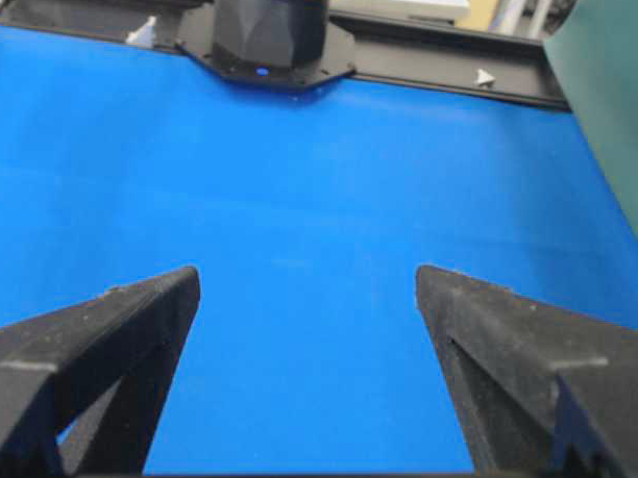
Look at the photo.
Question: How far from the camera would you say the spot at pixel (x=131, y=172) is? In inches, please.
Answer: 22.9 in

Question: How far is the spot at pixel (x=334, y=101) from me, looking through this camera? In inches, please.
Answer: 28.5 in

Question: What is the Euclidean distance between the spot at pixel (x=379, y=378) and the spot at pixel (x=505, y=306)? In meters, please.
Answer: 0.364 m

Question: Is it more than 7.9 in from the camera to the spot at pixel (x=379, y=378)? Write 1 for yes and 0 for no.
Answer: 1

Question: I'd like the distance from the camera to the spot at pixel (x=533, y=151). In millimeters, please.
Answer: 721 mm

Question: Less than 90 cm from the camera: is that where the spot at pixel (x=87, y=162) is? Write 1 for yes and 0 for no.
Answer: 1

